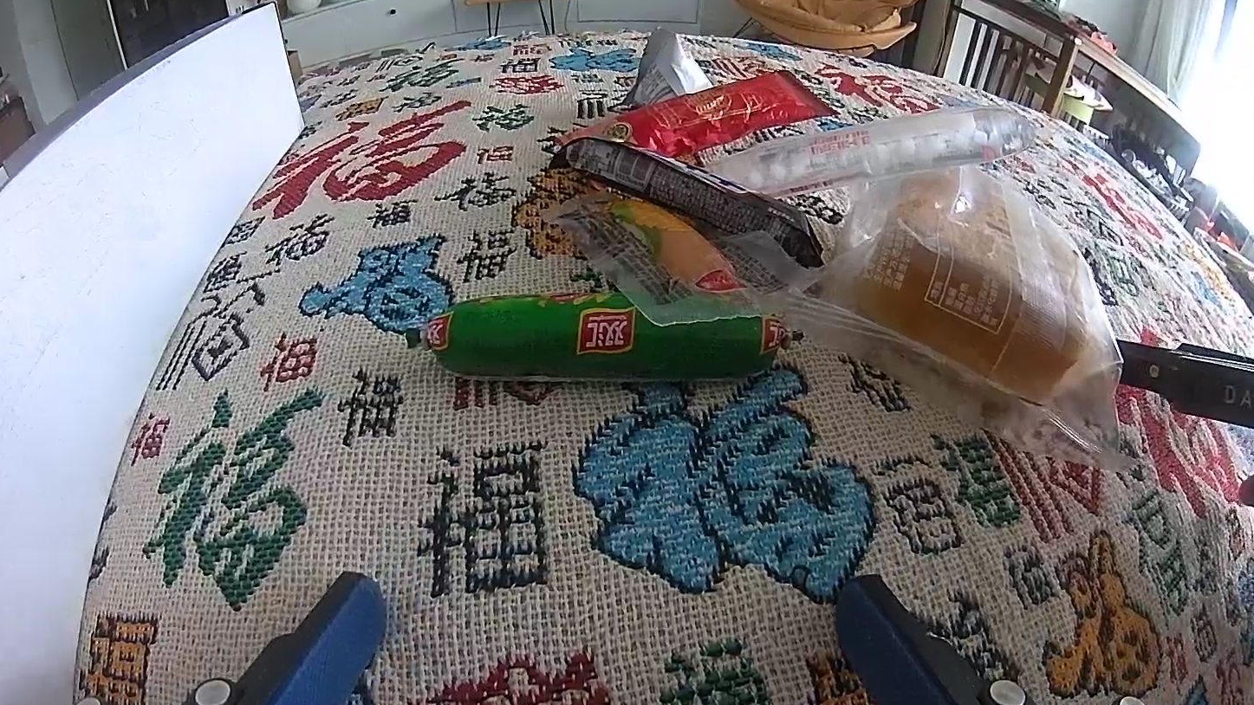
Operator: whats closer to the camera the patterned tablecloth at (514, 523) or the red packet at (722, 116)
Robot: The patterned tablecloth.
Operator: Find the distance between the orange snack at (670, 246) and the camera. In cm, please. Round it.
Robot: 15 cm.
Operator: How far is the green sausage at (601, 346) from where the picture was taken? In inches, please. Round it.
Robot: 5 in.
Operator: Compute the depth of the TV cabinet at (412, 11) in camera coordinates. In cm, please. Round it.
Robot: 185 cm.
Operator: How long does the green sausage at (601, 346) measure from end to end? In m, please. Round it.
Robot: 0.10 m.
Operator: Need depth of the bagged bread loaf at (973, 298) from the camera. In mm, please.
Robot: 112 mm.
